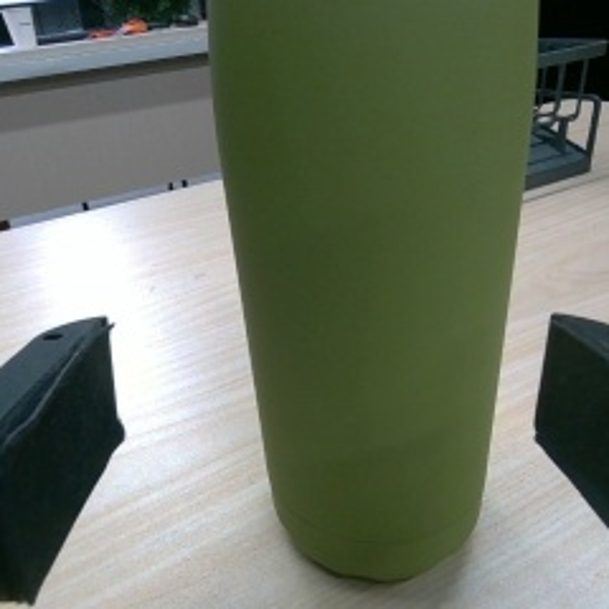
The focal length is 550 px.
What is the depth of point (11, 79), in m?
1.394
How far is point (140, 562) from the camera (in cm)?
18.6
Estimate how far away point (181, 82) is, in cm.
158.6
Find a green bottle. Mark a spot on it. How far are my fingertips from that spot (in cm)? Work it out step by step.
Where the fingertips would meet: at (331, 341), depth ≈ 11.4 cm
Green bottle: at (376, 90), depth ≈ 9.9 cm
Ahead = object depth - fingertip depth = 9.9 - 11.4 = -1.5 cm
Right of the fingertips ≈ 0.7 cm
Down from the fingertips ≈ -4.6 cm
Total distance = √(ahead² + right² + down²) = √((-1.5)² + 0.7² + (-4.6)²) = 4.9 cm
